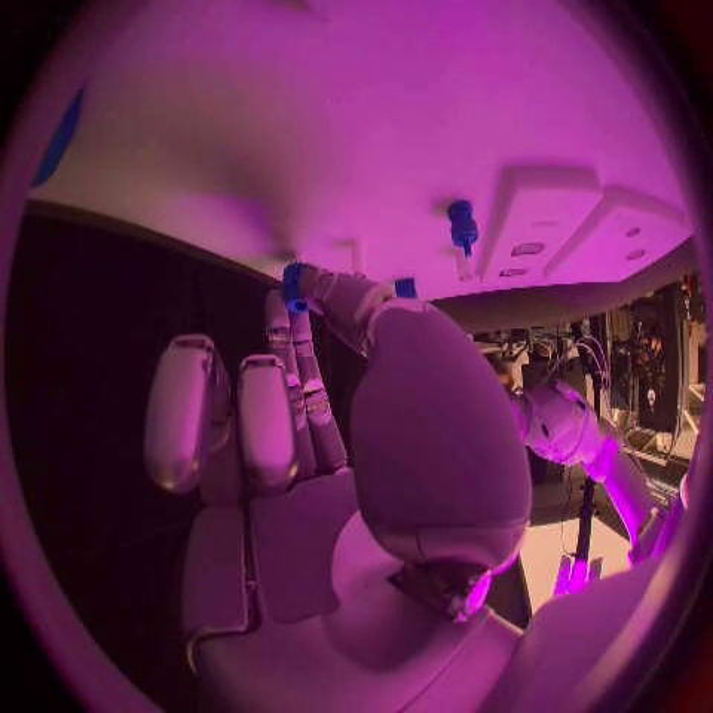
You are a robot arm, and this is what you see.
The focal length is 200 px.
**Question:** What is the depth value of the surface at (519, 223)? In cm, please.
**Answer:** Estimated at 7.5 centimetres.

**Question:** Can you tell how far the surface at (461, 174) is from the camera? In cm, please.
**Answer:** I'd say 6.4 centimetres.

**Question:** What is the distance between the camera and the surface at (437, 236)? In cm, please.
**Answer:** Maybe 11.1 centimetres.

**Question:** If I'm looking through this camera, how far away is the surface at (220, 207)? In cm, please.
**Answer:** The surface at (220, 207) sits about 7.2 centimetres away.

